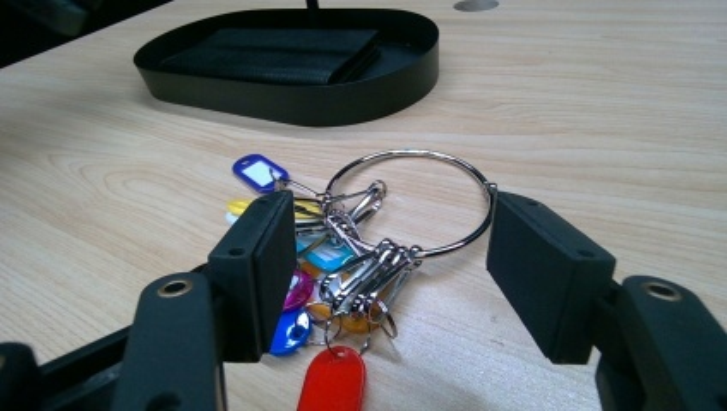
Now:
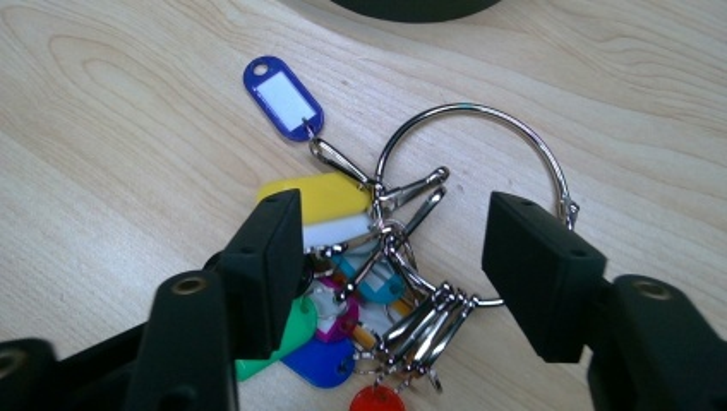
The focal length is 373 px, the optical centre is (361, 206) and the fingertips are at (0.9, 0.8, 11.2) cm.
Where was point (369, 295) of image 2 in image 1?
[319, 264]
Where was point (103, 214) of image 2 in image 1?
[108, 262]
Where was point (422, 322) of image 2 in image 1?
[364, 267]
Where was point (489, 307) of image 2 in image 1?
[433, 257]
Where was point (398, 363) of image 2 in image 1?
[344, 301]
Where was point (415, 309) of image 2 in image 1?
[357, 259]
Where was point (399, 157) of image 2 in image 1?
[346, 187]
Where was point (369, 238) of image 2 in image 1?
[318, 225]
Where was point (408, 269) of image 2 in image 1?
[353, 239]
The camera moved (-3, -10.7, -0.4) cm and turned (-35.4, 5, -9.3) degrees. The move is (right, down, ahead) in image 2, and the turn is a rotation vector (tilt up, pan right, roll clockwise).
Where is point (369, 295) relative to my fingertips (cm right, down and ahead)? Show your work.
Same point in image 1: (319, 264)
Lens distortion: small
Without the rotation = (319, 264) rotated by (35.4, -5, 9.3) degrees = (289, 7)
Shift in y = 7 - 295 = -288 px
Pixels from centre = 7 - 206 = -199 px
Depth = (focal length * move down - pixels from centre * move ahead) / shift = (373 * (-10.7) - (-199) * (-0.4)) / (-288) = (-3991.1 - 79.6) / (-288) = -4070.7 / (-288) = 14.1 cm
Right of the camera = (x - centre x) * depth / focal length = (369 - 361) * 14.1 / 373 = 0.3 cm
Down from the camera = (y - centre y) * depth / focal length = (295 - 206) * 14.1 / 373 = 3.4 cm
Offset = (right, down, depth) - fingertips = (0.3, 3.4, 14.1) - (0.9, 0.8, 11.2) = (-0.6, 2.6, 2.9) cm
If I closed now, would that point be between the fingertips? no
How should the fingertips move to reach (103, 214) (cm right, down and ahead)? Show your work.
Same point in image 1: (108, 262)
Lens distortion: small
Without the rotation = (108, 262) rotated by (35.4, -5, 9.3) degrees = (26, -46)
Shift in y = -46 - 214 = -260 px
Pixels from centre = -46 - 206 = -252 px
Depth = (focal length * move down - pixels from centre * move ahead) / shift = (373 * (-10.7) - (-252) * (-0.4)) / (-260) = (-3991.1 - 100.8) / (-260) = -4091.9 / (-260) = 15.7 cm
Right of the camera ≈ -11.0 cm
Down from the camera ≈ 0.4 cm
Offset = (right, down, depth) - fingertips = (-11.0, 0.4, 15.7) - (0.9, 0.8, 11.2) = (-11.9, -0.4, 4.5) cm
If I closed now, would that point be between the fingertips? no
